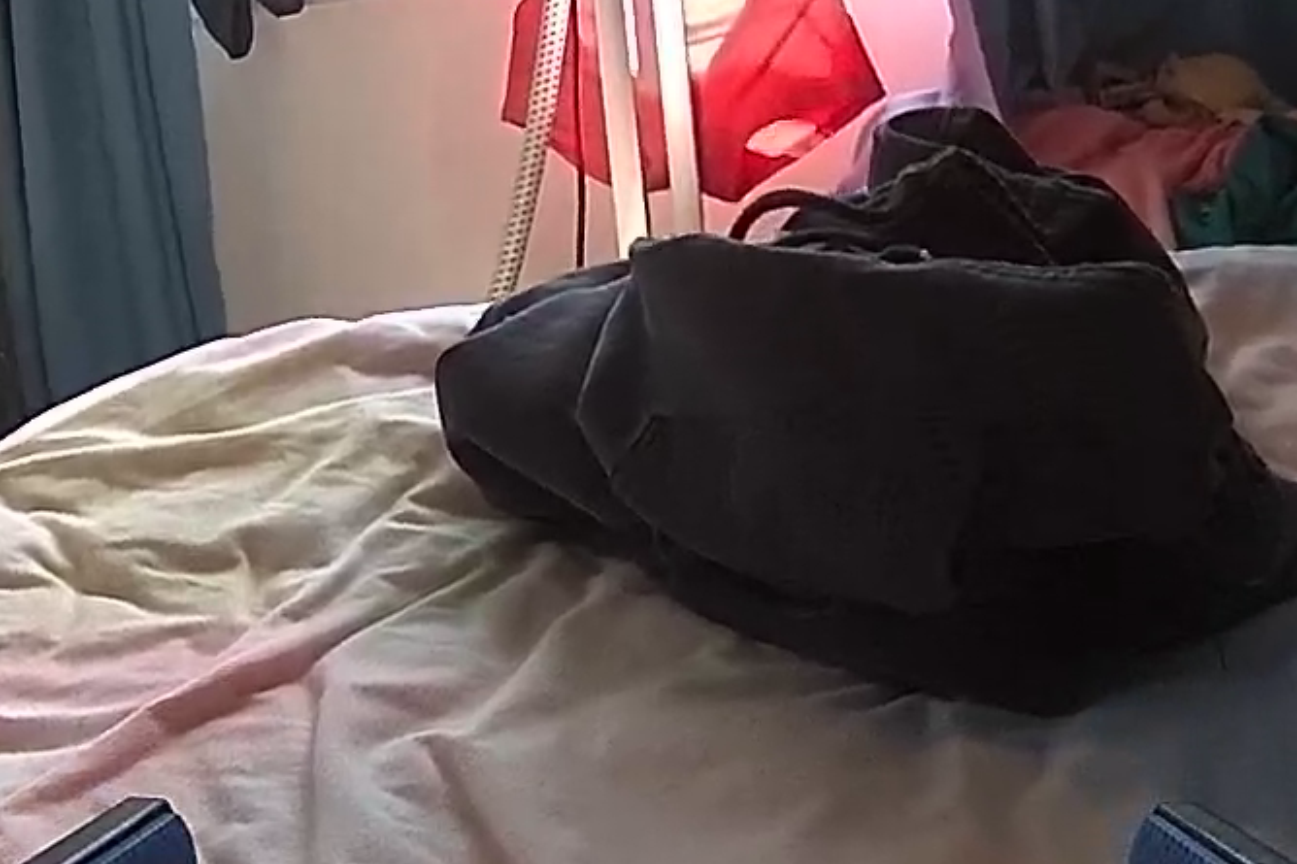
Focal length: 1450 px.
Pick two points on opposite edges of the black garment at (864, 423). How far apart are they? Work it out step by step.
Real size: about 16.6 cm
Edges: (774, 242), (1003, 703)
Size in pixels = sqrt((1003 - 774)^2 + (703 - 242)^2) = 515 px
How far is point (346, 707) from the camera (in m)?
0.44
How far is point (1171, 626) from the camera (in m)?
0.45
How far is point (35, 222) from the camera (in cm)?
178.5
